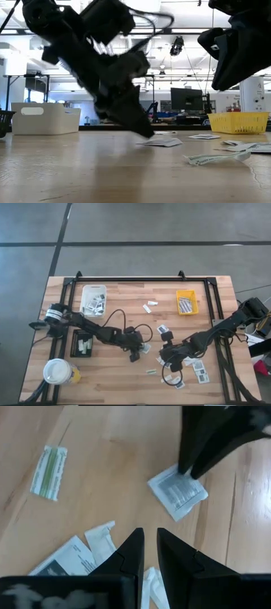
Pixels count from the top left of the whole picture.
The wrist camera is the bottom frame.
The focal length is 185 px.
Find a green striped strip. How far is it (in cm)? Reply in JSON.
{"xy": [50, 470], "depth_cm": 17.4}
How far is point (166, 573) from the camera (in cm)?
8.6
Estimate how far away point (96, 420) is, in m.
0.20
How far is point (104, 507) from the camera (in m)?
0.18
